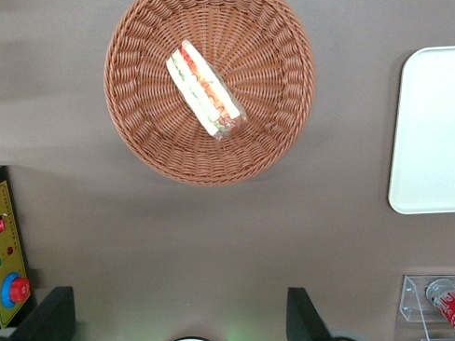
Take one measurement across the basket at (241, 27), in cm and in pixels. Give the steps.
Physical size ~ 28.9 cm
Opposite edges: (104, 77), (313, 77)
Apparent size = 313 - 104 = 209 px
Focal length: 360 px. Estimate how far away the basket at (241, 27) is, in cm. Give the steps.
Depth = focal length * physical size / apparent size = 360 * 28.9 / 209 = 49.8 cm
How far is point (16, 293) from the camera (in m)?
0.608
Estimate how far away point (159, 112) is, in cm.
55.9
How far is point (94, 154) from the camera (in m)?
0.596
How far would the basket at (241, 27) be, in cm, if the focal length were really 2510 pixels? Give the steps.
Depth = focal length * physical size / apparent size = 2510 * 28.9 / 209 = 347.1 cm
